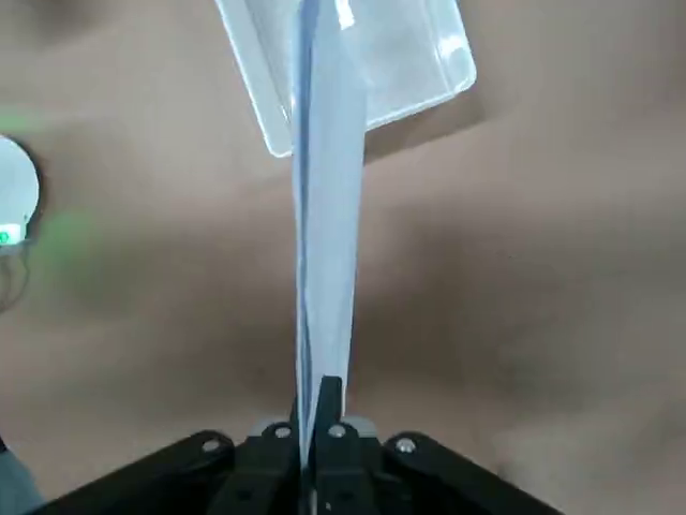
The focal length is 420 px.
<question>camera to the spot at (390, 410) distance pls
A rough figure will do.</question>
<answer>63 cm</answer>
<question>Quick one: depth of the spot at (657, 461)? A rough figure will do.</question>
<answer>59 cm</answer>
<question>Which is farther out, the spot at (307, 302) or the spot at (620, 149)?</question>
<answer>the spot at (620, 149)</answer>
